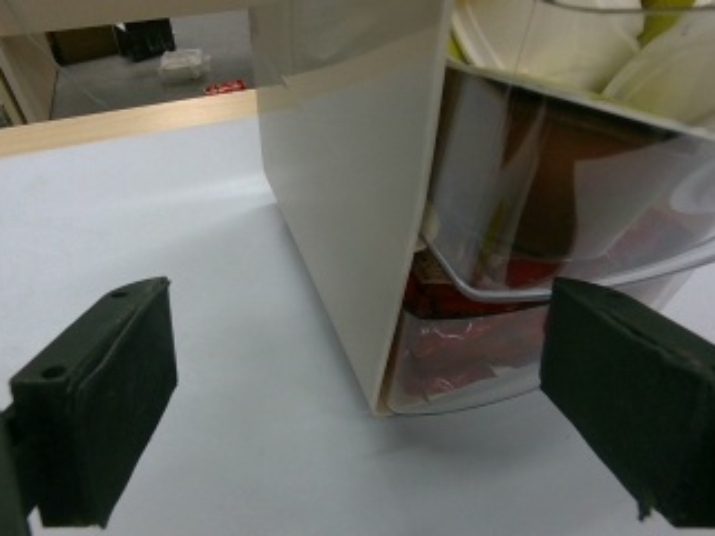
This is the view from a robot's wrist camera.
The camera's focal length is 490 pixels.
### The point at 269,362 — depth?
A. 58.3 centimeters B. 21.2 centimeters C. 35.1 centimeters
B. 21.2 centimeters

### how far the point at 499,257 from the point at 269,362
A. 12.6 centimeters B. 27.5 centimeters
A. 12.6 centimeters

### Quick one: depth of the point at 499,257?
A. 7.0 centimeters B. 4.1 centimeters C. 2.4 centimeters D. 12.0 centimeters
D. 12.0 centimeters

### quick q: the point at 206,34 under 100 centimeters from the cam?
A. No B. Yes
A. No

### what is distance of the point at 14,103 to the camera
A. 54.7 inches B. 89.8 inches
A. 54.7 inches

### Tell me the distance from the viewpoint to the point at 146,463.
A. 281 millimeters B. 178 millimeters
B. 178 millimeters

